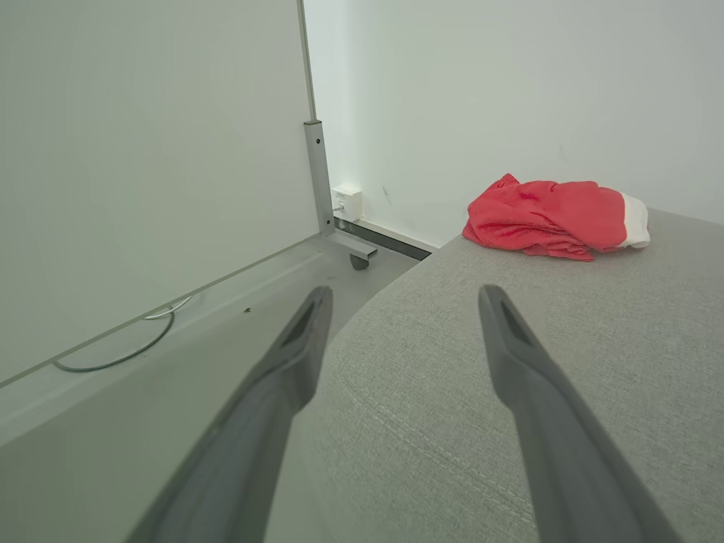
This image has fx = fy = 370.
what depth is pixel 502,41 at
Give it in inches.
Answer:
26.7 inches
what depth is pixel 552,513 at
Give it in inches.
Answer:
2.3 inches
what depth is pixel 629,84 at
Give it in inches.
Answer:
22.1 inches
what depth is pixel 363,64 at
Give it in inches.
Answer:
36.3 inches
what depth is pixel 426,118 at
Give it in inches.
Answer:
33.6 inches
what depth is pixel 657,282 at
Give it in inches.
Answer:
11.9 inches
